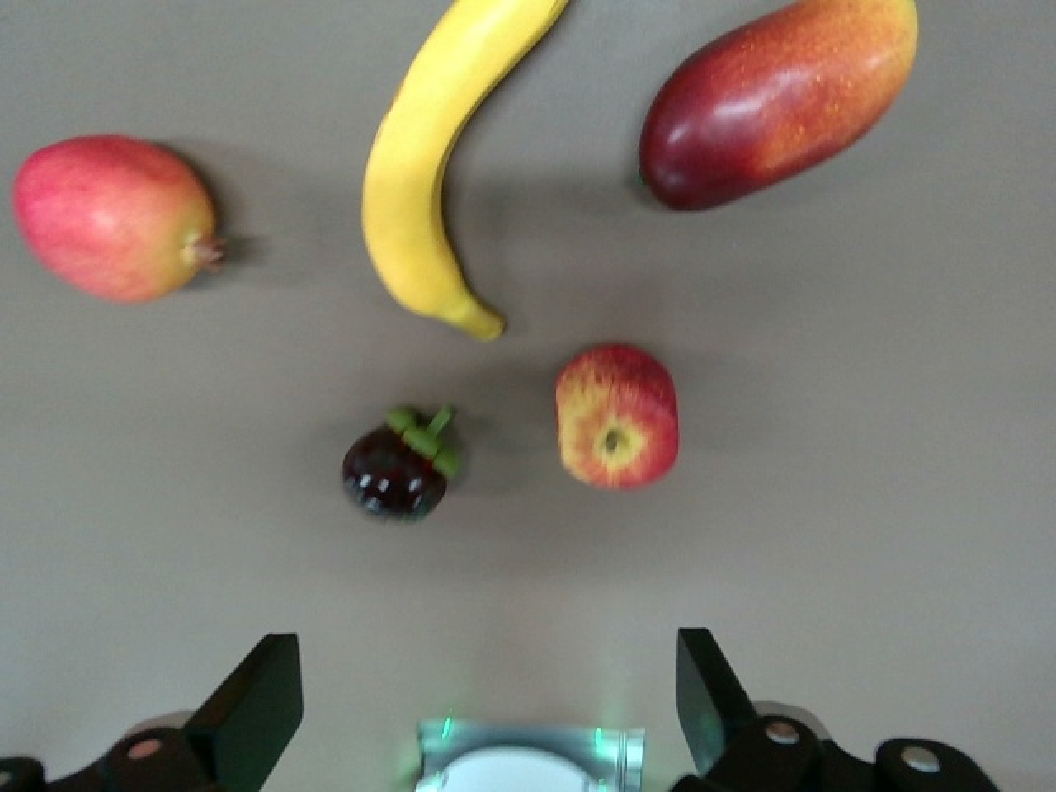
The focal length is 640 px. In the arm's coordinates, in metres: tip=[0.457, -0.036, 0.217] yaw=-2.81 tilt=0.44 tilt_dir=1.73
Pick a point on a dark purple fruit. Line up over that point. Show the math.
Dark purple fruit: pixel (396, 469)
Going straight down, the gripper lands at: (545, 313)
Gap right in the image ≈ -0.082 m
Gap up in the image ≈ -0.076 m
Image right, in the arm's axes = (cos(yaw), sin(yaw)) = (cos(-2.81), sin(-2.81)) = (-0.946, -0.326)
Image up, in the arm's axes = (-sin(yaw), cos(yaw)) = (0.326, -0.946)
Move = gap right × image right + gap up × image up = -0.082 × (-0.946, -0.326) + (-0.076) × (0.326, -0.946) = (0.053, 0.099) m
Target = tip + move = (0.457, -0.036) + (0.053, 0.099) = (0.510, 0.063) m
Length of the move = √(0.053² + 0.099²) = 0.112 m
Lined up to begin with (within 0.02 m)? 0.112 ≥ 0.02, so no
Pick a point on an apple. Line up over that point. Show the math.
Apple: pixel (616, 416)
Going straight down, the gripper lands at: (545, 313)
Gap right in the image ≈ 0.038 m
Gap up in the image ≈ -0.030 m
Image right, in the arm's axes = (cos(yaw), sin(yaw)) = (cos(-2.81), sin(-2.81)) = (-0.946, -0.326)
Image up, in the arm's axes = (-sin(yaw), cos(yaw)) = (0.326, -0.946)
Move = gap right × image right + gap up × image up = 0.038 × (-0.946, -0.326) + (-0.030) × (0.326, -0.946) = (-0.046, 0.016) m
Target = tip + move = (0.457, -0.036) + (-0.046, 0.016) = (0.411, -0.020) m
Length of the move = √((-0.046)² + 0.016²) = 0.049 m
Lined up to begin with (within 0.02 m)? 0.049 ≥ 0.02, so no
